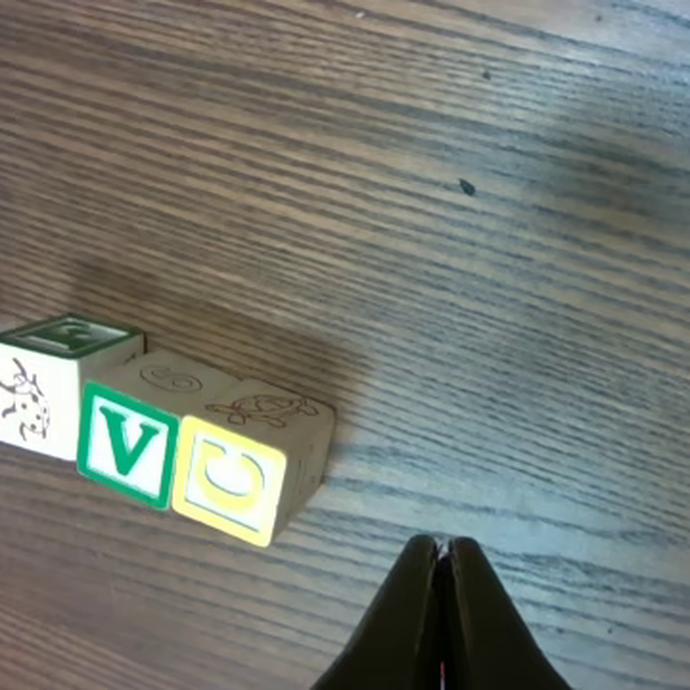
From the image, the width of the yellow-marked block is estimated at 2.9 centimetres.
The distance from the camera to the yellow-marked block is 15.8 centimetres.
